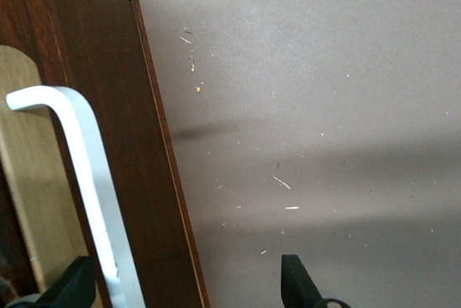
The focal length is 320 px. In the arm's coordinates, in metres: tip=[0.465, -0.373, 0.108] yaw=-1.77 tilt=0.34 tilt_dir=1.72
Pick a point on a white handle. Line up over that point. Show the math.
White handle: at (75, 114)
Where the gripper would land: (240, 192)
Gap right in the picture ≈ -0.032 m
Gap up in the picture ≈ 0.082 m
Picture right, in the arm's axes = (cos(yaw), sin(yaw)) = (cos(-1.77), sin(-1.77)) = (-0.198, -0.980)
Picture up, in the arm's axes = (-sin(yaw), cos(yaw)) = (0.980, -0.198)
Move = gap right × picture right + gap up × picture up = -0.032 × (-0.198, -0.980) + 0.082 × (0.980, -0.198) = (0.087, 0.015) m
New position = tip + move = (0.465, -0.373) + (0.087, 0.015) = (0.552, -0.358) m
Length of the move = √(0.087² + 0.015²) = 0.088 m
Lined up to begin with (within 0.02 m)? 0.088 ≥ 0.02, so no
